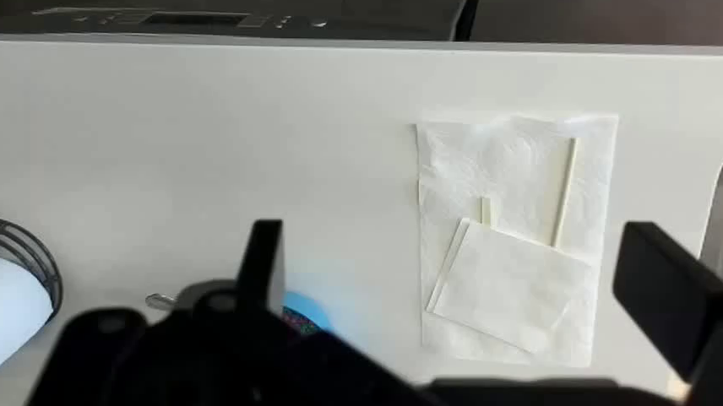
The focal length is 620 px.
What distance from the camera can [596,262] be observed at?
24.39 inches

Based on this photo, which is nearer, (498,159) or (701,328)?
(701,328)

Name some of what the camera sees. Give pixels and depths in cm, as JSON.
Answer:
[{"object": "off-white counter", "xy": [167, 134], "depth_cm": 66.3}, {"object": "small folded white napkin", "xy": [505, 286], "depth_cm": 64.7}, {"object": "larger thin white sheet", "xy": [514, 151], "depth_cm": 59.1}]

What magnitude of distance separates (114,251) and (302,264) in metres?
0.241

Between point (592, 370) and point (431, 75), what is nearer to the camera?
point (431, 75)

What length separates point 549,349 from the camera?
668 millimetres

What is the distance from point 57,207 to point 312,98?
35.8cm

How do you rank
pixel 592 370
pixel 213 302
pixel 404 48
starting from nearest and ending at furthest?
pixel 213 302, pixel 404 48, pixel 592 370

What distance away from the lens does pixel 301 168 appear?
25.51 inches

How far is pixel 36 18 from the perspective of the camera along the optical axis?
778 mm

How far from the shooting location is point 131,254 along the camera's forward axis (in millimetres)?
742

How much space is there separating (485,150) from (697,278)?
1.550ft

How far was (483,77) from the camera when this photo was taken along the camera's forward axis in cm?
57.3

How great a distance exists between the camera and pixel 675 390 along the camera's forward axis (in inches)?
26.12

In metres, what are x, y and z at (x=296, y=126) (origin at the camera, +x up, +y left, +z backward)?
(0.079, 0.067, -0.630)

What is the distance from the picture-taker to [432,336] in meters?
0.694

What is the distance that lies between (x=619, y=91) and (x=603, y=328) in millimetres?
248

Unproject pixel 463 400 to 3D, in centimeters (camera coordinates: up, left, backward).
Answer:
(-3.0, -1.5, -9.7)
